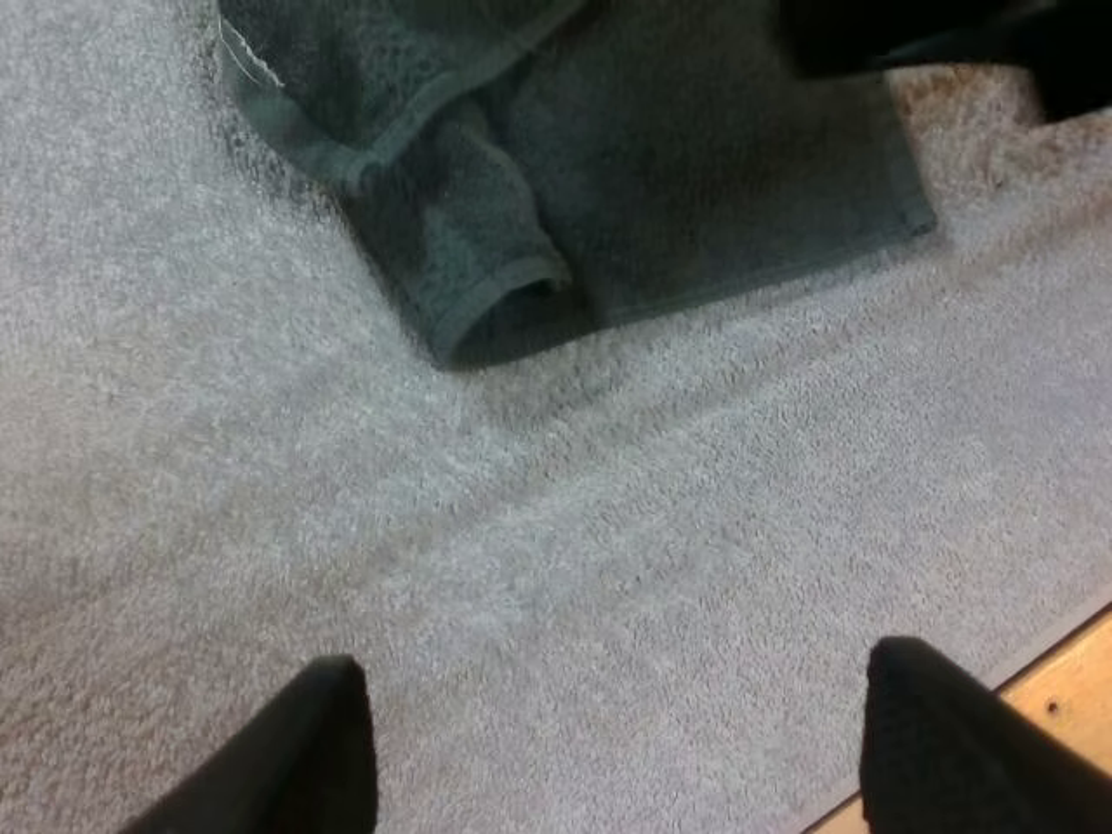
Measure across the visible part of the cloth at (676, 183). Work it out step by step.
Physical span ≈ 21.3 cm
Edge pixels: (324, 183), (918, 183)
Span in the image = 918 − 324 = 594 px
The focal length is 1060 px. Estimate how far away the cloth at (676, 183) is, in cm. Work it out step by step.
Distance from the camera = focal length × physical span / span in the image = 1060 × 21.3 / 594 = 38.0 cm
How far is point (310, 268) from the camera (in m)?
0.343
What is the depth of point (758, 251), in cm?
37.4
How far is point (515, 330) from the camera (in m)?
0.353
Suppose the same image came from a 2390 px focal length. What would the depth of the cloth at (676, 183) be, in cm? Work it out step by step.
Distance from the camera = focal length × physical span / span in the image = 2390 × 21.3 / 594 = 85.7 cm
